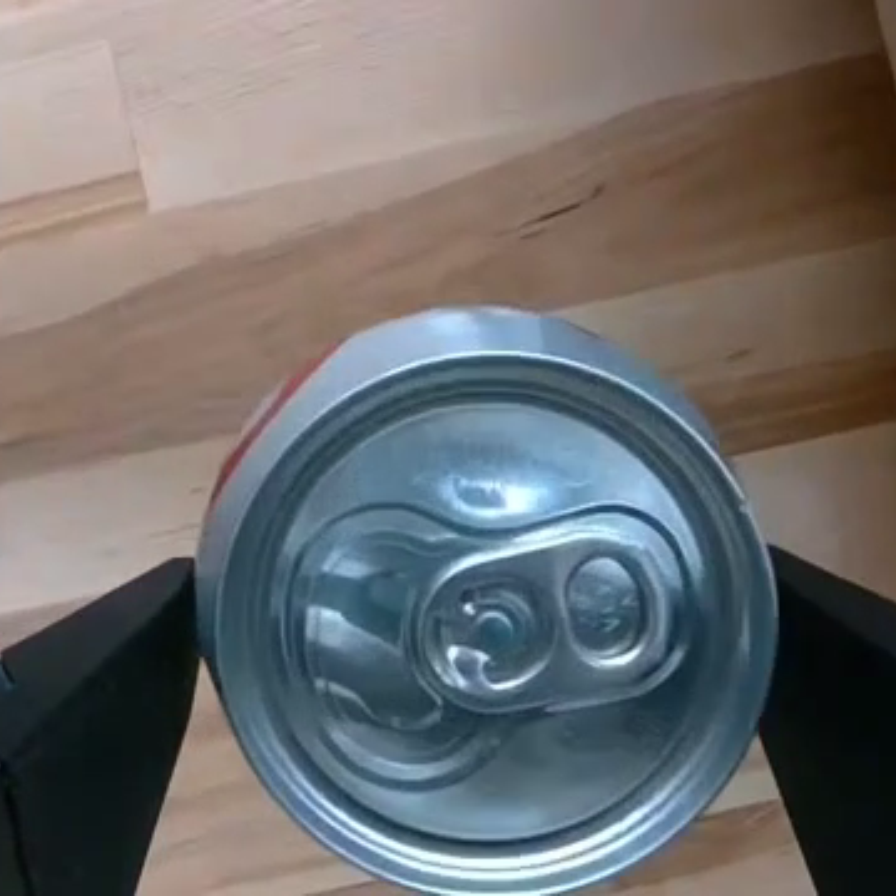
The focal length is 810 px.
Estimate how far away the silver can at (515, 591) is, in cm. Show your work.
Physical size ≈ 6.1 cm
Edge pixels: (227, 707), (745, 500)
Apparent size = √((745 - 227)² + (707 - 500)²) = 558 px
Distance = focal length × physical size / apparent size = 810 × 6.1 / 558 = 8.9 cm
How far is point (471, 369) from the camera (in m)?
0.087
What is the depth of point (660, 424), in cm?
8.6
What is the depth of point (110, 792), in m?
0.077
